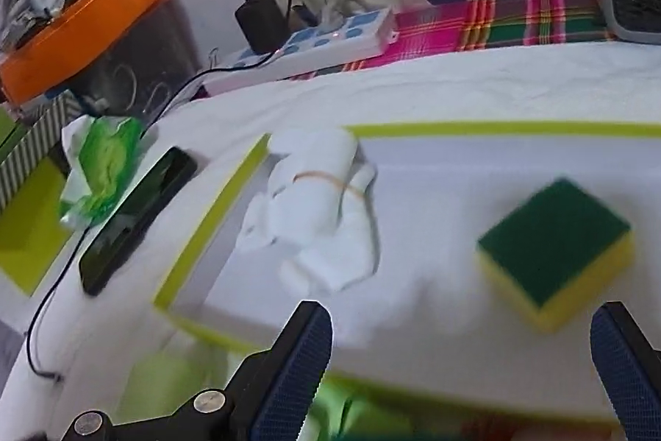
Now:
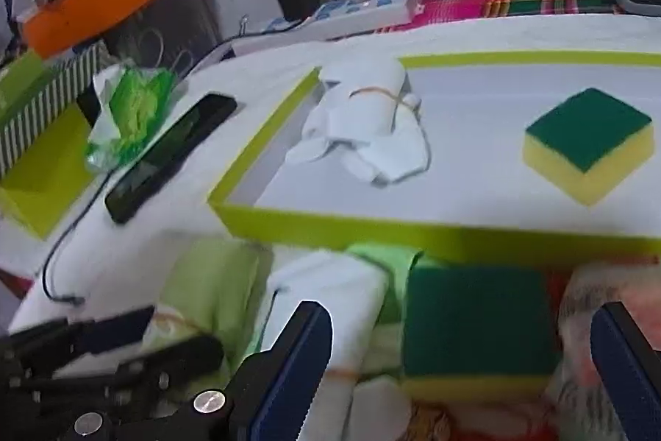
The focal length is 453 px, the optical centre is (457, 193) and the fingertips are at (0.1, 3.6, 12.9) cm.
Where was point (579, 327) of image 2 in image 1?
out of view
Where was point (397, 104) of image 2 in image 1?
[343, 190]
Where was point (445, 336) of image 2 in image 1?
out of view
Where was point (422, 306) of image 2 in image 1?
out of view
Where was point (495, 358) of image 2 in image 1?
out of view
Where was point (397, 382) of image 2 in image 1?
out of view
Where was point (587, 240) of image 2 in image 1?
[530, 411]
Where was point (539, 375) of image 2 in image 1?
out of view
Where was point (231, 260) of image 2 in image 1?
[179, 381]
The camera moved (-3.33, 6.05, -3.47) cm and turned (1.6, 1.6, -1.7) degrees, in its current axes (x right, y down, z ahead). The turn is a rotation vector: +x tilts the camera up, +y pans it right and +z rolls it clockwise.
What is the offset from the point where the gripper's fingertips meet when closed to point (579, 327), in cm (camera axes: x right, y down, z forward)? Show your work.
In image 1: out of view, so can't triangulate
Estimated depth: about 14.8 cm
Right of the camera: about 4.2 cm
Down from the camera: about 4.7 cm
From the fingertips = (right, down, depth) - fingertips = (4.2, 4.7, 14.8) - (0.1, 3.6, 12.9) = (4.1, 1.1, 1.9) cm
Between the fingers? no
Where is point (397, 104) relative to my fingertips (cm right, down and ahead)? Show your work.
In image 1: (343, 190)
Lens distortion: small
Without the rotation = (343, 190) rotated by (-1.6, -1.6, 1.7) degrees = (329, 199)
Parallax in y = 199 - 104 = 95 px
Pixels from centre = 199 - 193 = 6 px
Depth = (focal length * move down - pixels from centre * move ahead) / parallax = (453 * 6.05 - 6 * (-3.47)) / 95 = (2740.65 - (-20.82)) / 95 = 2761.47 / 95 = 29.1 cm
Right of the camera = (x - centre x) * depth / focal length = (397 - 457) * 29.1 / 453 = -3.9 cm
Down from the camera = (y - centre y) * depth / focal length = (104 - 193) * 29.1 / 453 = -5.7 cm
From the fingertips = (right, down, depth) - fingertips = (-3.9, -5.7, 29.1) - (0.1, 3.6, 12.9) = (-4.0, -9.3, 16.2) cm
Between the fingers? no
